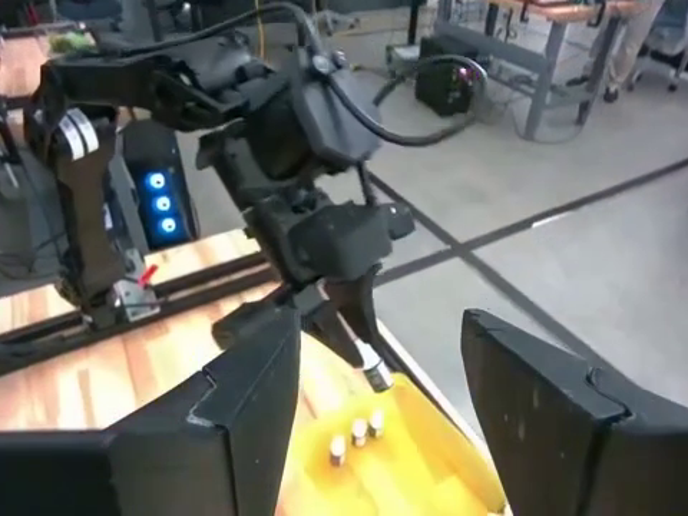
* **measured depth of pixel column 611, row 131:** 3.53m
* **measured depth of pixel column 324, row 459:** 0.61m
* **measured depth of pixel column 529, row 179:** 2.93m
